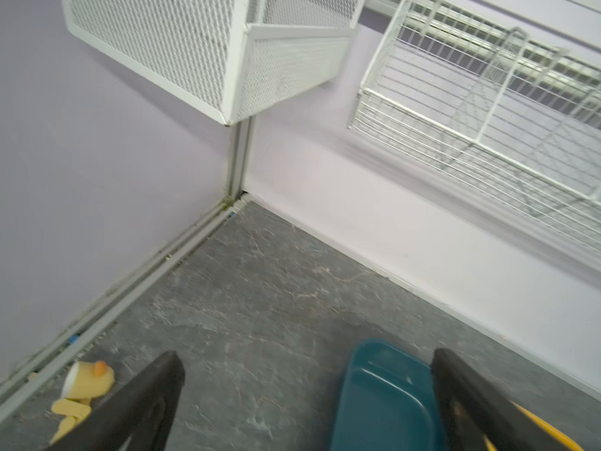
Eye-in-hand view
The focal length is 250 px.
farther target (the spot at pixel (x=499, y=276), the spot at pixel (x=151, y=102)) ... The spot at pixel (x=499, y=276).
the spot at pixel (x=565, y=316) z-depth ... 46 cm.
the spot at pixel (x=574, y=382) observed depth ... 49 cm.
farther one between the spot at pixel (x=126, y=157) and the spot at pixel (x=216, y=199) ... The spot at pixel (x=216, y=199).
